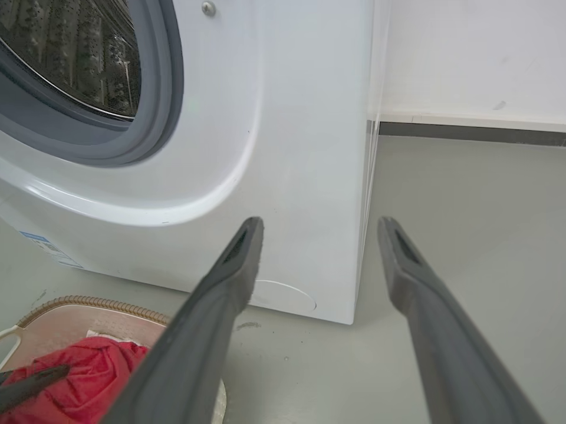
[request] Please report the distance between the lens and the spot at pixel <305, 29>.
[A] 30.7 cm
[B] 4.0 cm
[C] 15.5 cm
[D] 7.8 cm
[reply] [C] 15.5 cm
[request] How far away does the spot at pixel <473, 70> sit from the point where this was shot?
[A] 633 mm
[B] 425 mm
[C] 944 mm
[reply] [A] 633 mm
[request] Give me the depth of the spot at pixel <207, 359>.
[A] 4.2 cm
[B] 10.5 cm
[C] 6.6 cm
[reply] [C] 6.6 cm
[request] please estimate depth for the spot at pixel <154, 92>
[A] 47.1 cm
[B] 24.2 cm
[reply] [B] 24.2 cm
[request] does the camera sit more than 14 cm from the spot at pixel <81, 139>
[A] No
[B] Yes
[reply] [B] Yes
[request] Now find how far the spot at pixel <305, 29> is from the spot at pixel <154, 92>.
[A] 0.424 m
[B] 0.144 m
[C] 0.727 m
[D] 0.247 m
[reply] [B] 0.144 m
